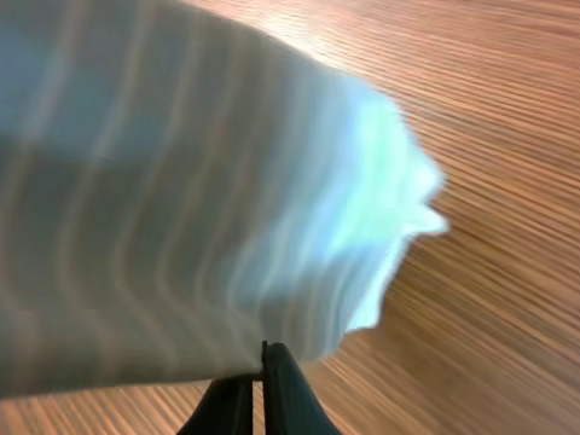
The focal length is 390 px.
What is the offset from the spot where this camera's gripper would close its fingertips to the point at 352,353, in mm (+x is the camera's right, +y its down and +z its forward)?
(33, 24, 77)

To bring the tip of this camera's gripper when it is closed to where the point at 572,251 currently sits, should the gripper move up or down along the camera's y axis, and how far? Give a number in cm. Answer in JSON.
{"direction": "up", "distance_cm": 2.2}

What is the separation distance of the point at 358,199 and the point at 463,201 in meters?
0.043

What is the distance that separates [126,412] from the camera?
0.218 metres

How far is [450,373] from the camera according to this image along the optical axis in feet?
0.510

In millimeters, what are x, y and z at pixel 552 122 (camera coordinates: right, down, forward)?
(100, -36, 155)

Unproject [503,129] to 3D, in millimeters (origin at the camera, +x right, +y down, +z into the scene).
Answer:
(85, -35, 161)

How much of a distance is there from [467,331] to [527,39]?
0.392ft

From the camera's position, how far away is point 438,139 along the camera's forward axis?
0.171m

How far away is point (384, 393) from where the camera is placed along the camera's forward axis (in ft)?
0.537

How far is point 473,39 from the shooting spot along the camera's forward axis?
0.171m

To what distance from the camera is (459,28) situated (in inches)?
6.85

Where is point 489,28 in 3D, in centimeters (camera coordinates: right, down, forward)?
(8.4, -8.0, 16.9)

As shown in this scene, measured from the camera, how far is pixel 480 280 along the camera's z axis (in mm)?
156

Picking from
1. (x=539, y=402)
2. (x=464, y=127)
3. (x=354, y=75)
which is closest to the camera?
(x=539, y=402)

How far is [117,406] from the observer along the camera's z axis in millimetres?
221

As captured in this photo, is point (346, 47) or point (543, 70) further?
point (346, 47)

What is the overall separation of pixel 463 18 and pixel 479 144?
58 millimetres

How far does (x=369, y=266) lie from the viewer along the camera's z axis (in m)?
0.167

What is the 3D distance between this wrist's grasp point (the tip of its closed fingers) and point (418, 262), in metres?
0.094

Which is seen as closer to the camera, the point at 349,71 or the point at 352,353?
the point at 352,353

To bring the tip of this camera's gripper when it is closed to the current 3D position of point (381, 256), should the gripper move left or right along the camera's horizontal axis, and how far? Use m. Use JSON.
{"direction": "right", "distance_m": 0.044}

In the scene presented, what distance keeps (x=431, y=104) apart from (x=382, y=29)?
0.046 m

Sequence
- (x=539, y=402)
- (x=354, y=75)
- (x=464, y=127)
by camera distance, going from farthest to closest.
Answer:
(x=354, y=75) > (x=464, y=127) > (x=539, y=402)

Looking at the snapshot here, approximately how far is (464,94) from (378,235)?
70 millimetres

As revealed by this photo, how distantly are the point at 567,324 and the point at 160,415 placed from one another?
0.193 m

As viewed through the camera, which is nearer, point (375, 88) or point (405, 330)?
point (405, 330)
